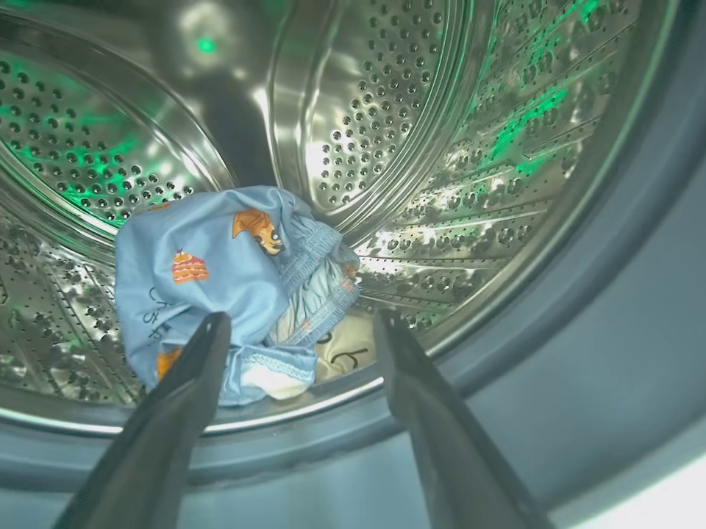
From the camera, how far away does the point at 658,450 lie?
0.352 ft

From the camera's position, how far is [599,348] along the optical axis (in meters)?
0.13

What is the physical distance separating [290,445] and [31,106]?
37.1 centimetres

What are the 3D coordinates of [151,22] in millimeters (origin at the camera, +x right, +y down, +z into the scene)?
(-169, -206, 274)

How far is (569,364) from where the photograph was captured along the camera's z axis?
134mm

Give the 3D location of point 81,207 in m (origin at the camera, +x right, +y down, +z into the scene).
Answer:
(-0.287, -0.060, 0.345)

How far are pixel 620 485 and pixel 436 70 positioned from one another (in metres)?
0.38

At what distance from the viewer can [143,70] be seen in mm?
303

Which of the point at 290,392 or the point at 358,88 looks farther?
the point at 358,88

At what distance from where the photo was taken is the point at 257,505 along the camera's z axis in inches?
5.82

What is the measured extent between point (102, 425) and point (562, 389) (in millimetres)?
199

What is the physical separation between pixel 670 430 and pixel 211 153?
1.250ft

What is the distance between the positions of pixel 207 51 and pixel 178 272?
9.17 inches

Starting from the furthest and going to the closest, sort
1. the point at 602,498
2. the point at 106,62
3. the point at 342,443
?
the point at 106,62
the point at 342,443
the point at 602,498

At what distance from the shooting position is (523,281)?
15.6 centimetres

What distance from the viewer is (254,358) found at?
0.20 meters

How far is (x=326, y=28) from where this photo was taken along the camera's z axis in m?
0.32

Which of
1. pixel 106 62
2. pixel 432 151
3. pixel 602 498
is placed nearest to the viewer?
pixel 602 498

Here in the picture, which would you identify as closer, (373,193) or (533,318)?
(533,318)

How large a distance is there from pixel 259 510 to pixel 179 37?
352mm

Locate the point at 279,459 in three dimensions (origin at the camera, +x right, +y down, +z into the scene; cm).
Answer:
(-3.5, 9.2, 16.7)

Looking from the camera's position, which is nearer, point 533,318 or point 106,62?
point 533,318

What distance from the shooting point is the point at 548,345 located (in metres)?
0.14
